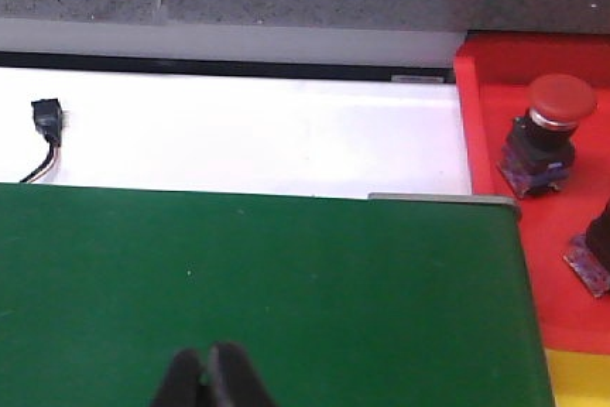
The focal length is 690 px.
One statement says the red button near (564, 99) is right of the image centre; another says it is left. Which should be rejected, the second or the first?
The second.

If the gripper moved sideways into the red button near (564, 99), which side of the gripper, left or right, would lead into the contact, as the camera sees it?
Right.

